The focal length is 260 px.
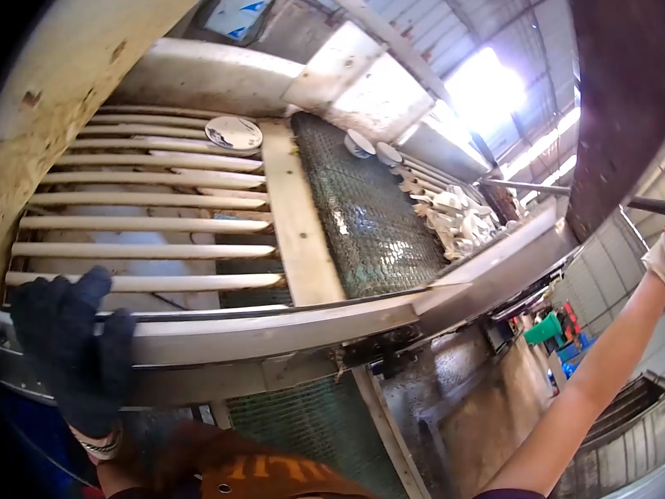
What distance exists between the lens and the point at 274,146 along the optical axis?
619mm

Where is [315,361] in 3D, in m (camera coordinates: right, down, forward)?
(-0.036, 0.205, 0.443)

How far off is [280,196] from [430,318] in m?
0.384

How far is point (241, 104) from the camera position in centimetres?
64.1

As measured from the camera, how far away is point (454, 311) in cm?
45.2

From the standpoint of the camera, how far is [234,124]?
1.946 ft

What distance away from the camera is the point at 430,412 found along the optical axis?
188.3cm

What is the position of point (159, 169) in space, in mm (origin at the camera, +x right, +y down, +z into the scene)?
(-401, -177, 469)

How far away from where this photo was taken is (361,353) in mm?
504

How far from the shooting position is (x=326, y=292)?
43.7 centimetres

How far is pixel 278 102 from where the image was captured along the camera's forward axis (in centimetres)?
66.8

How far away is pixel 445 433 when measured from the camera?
1.814 meters

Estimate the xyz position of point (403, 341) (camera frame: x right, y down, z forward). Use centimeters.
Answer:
(12.2, 16.3, 42.1)

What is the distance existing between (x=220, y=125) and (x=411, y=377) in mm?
2337
